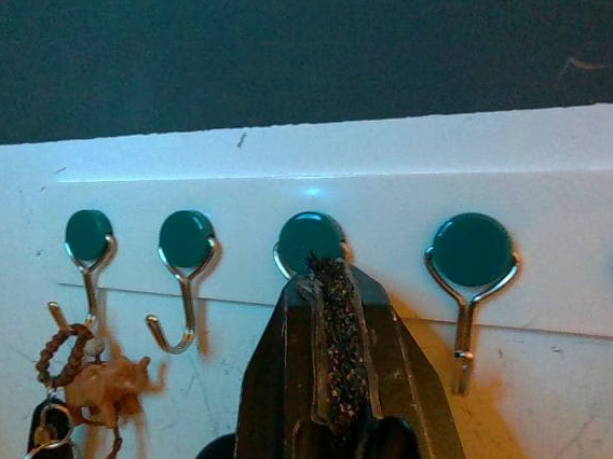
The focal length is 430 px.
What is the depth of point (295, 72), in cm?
13.0
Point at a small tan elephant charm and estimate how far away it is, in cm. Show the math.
Pixel: (107, 388)
Edge pixels: (78, 375), (136, 414)
Apparent size = √((136 − 78)² + (414 − 375)²) = 70 px
Real size ≈ 2.3 cm
Distance from the camera = focal length × real size ÷ apparent size = 430 × 2.3 ÷ 70 = 14.1 cm
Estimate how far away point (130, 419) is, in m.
0.146
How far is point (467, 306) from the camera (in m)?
0.106
